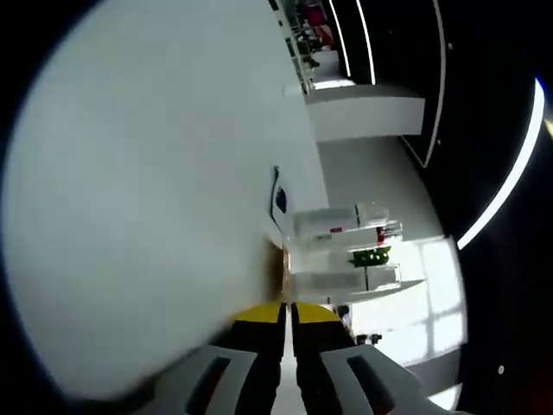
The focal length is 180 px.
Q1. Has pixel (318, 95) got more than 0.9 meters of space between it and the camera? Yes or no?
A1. Yes.

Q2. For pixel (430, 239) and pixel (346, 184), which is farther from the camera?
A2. Pixel (346, 184).

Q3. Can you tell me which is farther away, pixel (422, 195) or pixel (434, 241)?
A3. Pixel (422, 195).

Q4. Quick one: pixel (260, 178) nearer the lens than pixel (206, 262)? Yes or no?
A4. No.

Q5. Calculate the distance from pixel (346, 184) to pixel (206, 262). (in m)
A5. 3.11 meters.

